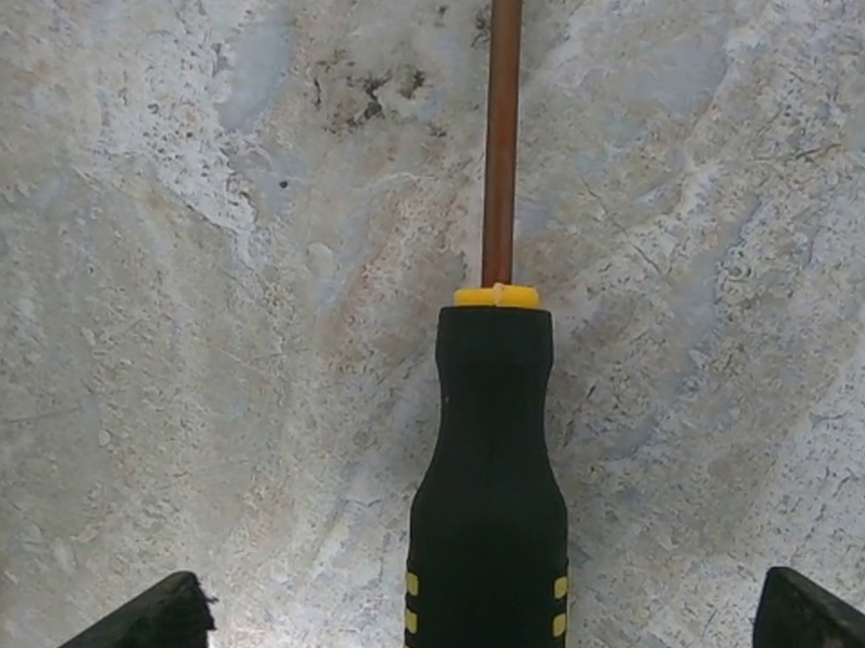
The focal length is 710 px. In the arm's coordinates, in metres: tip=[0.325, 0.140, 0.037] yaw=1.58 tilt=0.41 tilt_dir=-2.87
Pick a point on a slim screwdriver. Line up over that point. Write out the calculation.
Slim screwdriver: at (486, 513)
Spot straight below the gripper: (485, 595)
Offset right in the picture ≈ 0.000 m
Offset up in the picture ≈ 0.011 m
Picture right, in the arm's axes = (cos(yaw), sin(yaw)) = (cos(1.58), sin(1.58)) = (-0.009, 1.000)
Picture up, in the arm's axes = (-sin(yaw), cos(yaw)) = (-1.000, -0.009)
Move = offset right * picture right + offset up * picture up = 0.000 * (-0.009, 1.000) + 0.011 * (-1.000, -0.009) = (-0.011, 0.000) m
Goal = tip + move = (0.325, 0.140) + (-0.011, 0.000) = (0.314, 0.140) m
Length of the move = sqrt((-0.011)^2 + 0.000^2) = 0.011 m
Already lined up (within 0.02 m)? 0.011 < 0.02, so yes
